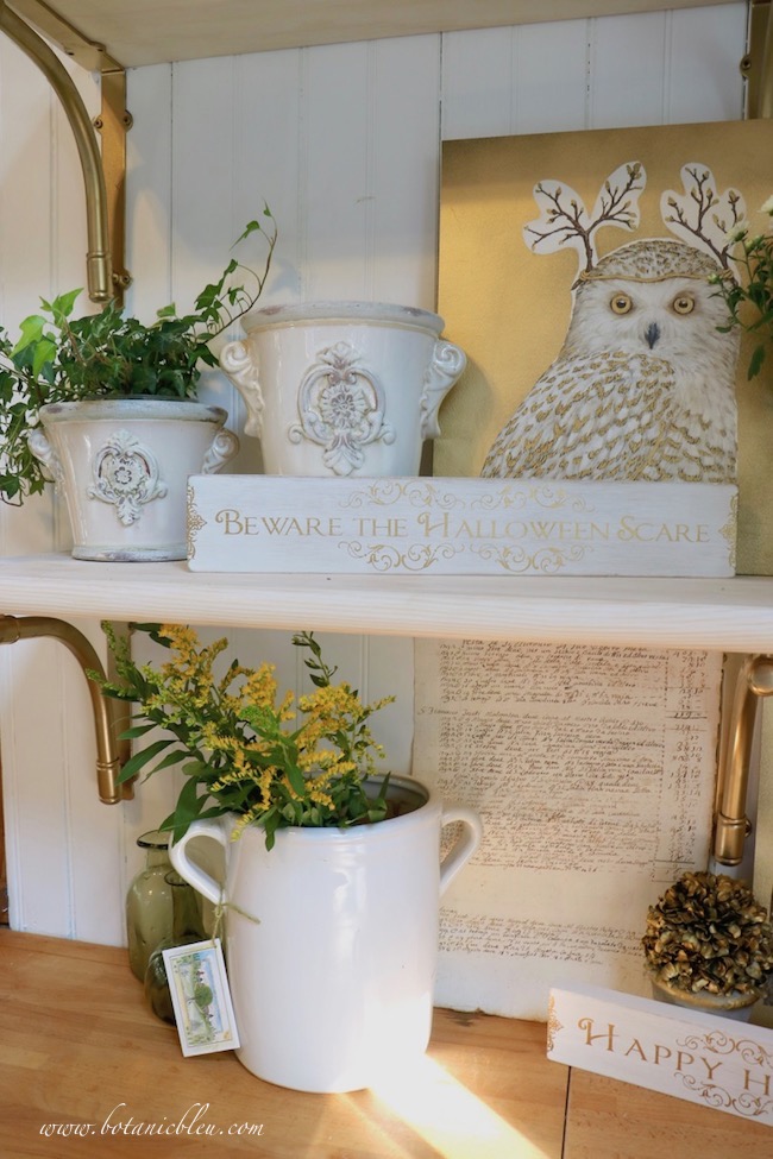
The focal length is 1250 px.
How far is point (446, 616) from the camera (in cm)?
83.9
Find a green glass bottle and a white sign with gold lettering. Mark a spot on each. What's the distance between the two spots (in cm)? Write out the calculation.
Green glass bottle: at (149, 902), depth ≈ 118.8 cm
White sign with gold lettering: at (454, 528), depth ≈ 91.8 cm
Difference across the image ≈ 44.1 cm
Depth difference = 118.8 - 91.8 = 27.0 cm
Straight-line distance = sqrt(difference across the image^2 + depth difference^2) = sqrt(44.1^2 + 27.0^2) = 51.7 cm
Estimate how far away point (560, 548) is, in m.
0.91
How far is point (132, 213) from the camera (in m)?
1.19
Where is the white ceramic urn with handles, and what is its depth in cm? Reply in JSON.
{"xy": [334, 939], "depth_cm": 100.0}
